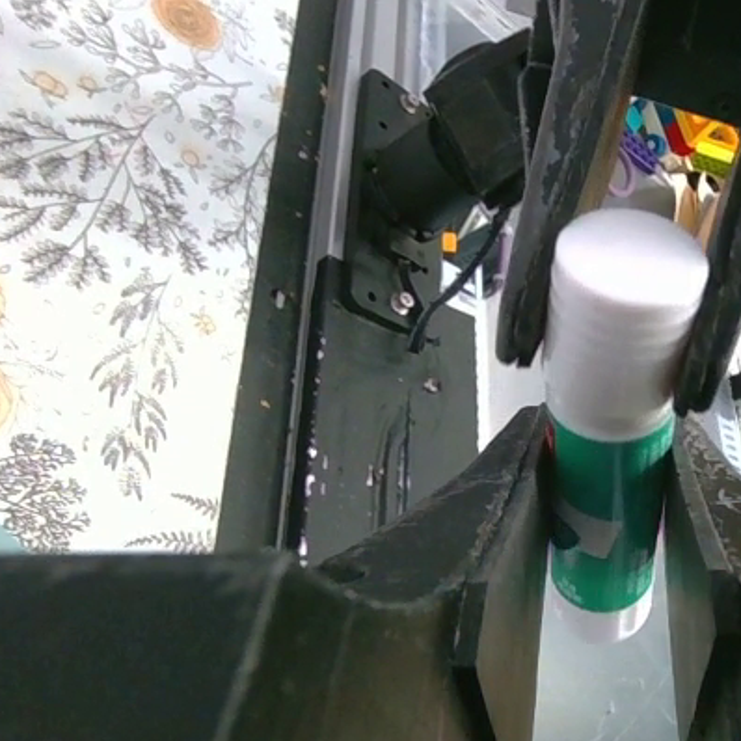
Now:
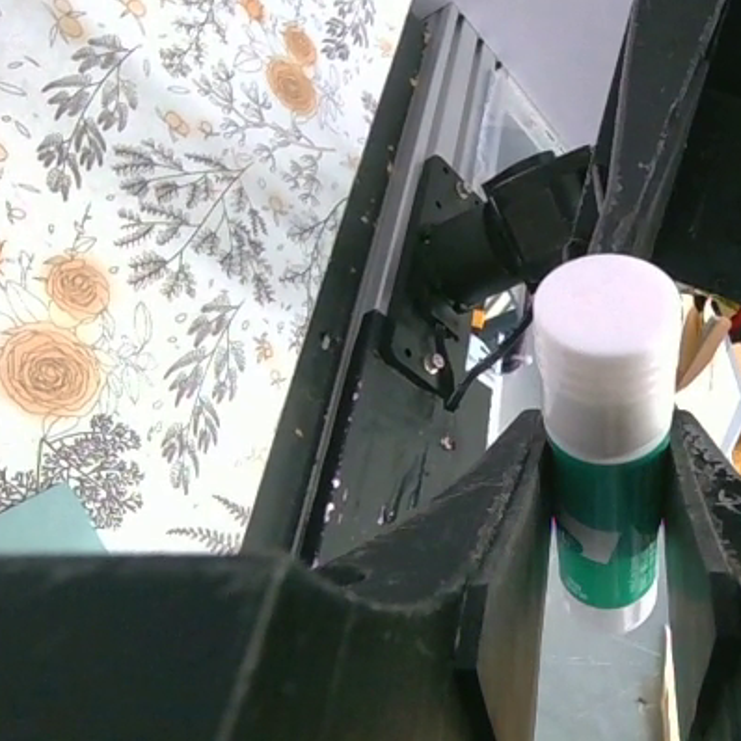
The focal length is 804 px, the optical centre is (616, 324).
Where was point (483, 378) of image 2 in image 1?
[460, 304]
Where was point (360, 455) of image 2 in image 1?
[335, 416]
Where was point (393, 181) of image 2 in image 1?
[329, 106]
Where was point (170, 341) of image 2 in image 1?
[89, 337]
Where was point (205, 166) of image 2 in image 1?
[96, 129]
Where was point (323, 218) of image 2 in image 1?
[250, 164]
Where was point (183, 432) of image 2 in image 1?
[124, 434]
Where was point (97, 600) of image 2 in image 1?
on the gripper
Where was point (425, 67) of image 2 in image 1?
out of view
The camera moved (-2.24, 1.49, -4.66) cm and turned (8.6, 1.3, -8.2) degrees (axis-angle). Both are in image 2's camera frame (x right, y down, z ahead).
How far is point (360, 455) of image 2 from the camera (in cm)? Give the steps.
Same point in image 1: (335, 416)
Lens distortion: small
With the camera's turn undone = (335, 416) rotated by (-8.6, -1.3, 8.2) degrees = (288, 498)
Shift in x = 288 - 360 = -72 px
Pixels from centre = 288 - 616 = -328 px
Depth = (focal length · move right - pixels from centre · move ahead) / shift = (804 · (-2.24) - (-328) · (-4.66)) / (-72) = (-1800.96 - 1528.48) / (-72) = -3329.44 / (-72) = 46.2 cm
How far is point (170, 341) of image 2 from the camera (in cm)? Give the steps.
Same point in image 1: (89, 337)
Lens distortion: small
With the camera's turn undone = (89, 337) rotated by (-8.6, -1.3, 8.2) degrees = (54, 381)
Shift in x = 54 - 170 = -116 px
Pixels from centre = 54 - 616 = -562 px
Depth = (focal length · move right - pixels from centre · move ahead) / shift = (804 · (-2.24) - (-562) · (-4.66)) / (-116) = (-1800.96 - 2618.92) / (-116) = -4419.88 / (-116) = 38.1 cm
